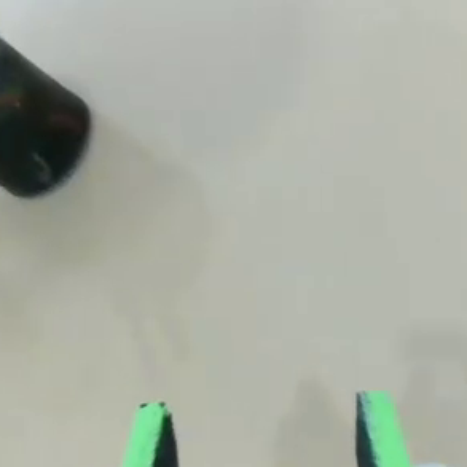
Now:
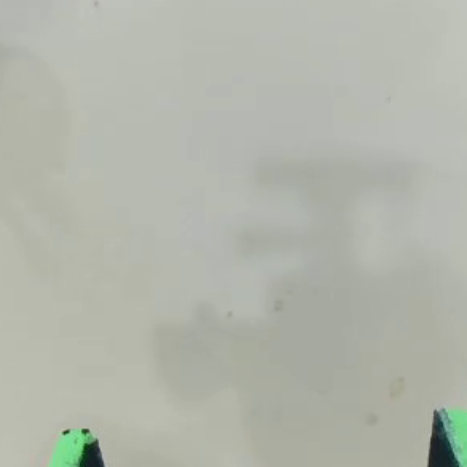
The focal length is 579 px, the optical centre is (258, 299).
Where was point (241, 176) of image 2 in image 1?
[361, 337]
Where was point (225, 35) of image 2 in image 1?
[373, 197]
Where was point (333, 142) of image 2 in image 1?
[457, 322]
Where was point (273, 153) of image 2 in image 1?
[396, 322]
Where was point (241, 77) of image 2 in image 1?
[381, 241]
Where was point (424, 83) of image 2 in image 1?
out of view
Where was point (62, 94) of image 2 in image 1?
[210, 220]
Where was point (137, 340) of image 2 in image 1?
out of view
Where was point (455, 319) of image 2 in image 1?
out of view
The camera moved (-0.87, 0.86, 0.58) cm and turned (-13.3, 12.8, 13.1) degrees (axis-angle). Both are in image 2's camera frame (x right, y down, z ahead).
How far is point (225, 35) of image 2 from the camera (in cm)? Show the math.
Match in image 1: (373, 197)
Lens distortion: too large to triangulate
Estimated depth ≈ 28.0 cm
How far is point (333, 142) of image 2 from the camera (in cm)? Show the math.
Match in image 1: (457, 322)
Lens distortion: too large to triangulate
Estimated depth ≈ 28.6 cm
